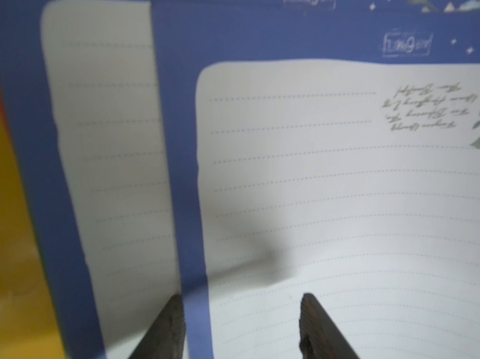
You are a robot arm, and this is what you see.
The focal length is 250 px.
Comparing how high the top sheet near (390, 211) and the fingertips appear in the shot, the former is higher.
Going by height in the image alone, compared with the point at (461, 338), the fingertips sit higher.
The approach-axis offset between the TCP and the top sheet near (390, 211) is 20 mm.
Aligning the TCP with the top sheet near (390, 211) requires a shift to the right.
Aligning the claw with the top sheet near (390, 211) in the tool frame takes 60 mm right and 25 mm up.
